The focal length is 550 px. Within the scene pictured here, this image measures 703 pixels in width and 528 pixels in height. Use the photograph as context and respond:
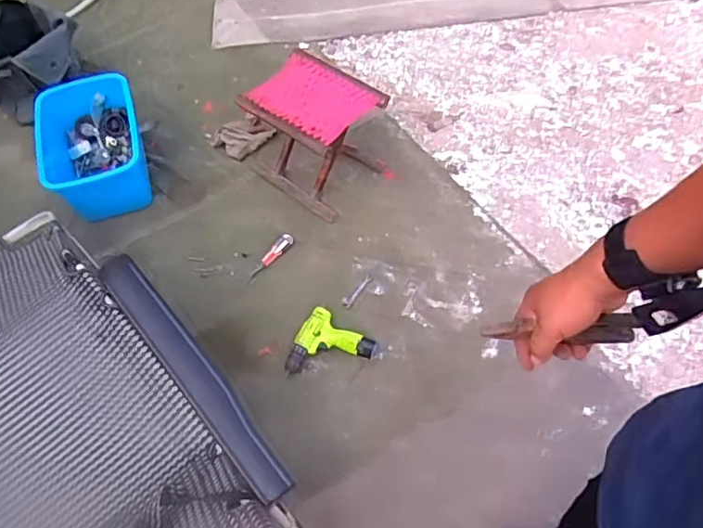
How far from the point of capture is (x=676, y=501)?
0.41 meters

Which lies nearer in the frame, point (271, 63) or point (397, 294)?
point (397, 294)

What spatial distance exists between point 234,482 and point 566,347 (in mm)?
480

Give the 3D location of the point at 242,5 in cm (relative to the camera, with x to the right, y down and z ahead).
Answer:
(-39.8, -93.8, 200.2)

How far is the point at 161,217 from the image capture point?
1591mm

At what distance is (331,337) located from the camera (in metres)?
1.33

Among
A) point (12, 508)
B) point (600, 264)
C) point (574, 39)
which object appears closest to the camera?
point (600, 264)

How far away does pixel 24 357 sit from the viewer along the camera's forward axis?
1.02m

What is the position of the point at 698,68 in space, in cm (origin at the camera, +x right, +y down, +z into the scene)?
(100.0, -56.5, 169.6)

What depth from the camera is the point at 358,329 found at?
4.414 ft

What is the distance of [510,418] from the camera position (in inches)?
49.46

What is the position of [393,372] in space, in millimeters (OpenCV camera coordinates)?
(97, 255, 1308)

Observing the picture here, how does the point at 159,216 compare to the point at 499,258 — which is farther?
the point at 159,216

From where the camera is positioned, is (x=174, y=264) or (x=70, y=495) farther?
(x=174, y=264)

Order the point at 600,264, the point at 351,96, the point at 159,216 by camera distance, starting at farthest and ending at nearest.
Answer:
1. the point at 159,216
2. the point at 351,96
3. the point at 600,264

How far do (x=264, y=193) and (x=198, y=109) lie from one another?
494 mm

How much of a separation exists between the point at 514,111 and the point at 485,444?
96.5 cm

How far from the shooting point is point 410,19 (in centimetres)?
196.5

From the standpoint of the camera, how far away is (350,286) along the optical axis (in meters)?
1.49

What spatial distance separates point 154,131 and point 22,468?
1.09 m

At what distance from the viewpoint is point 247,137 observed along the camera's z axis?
165.1 cm

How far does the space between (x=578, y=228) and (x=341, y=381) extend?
0.74 metres

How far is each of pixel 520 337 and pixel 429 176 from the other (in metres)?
1.04
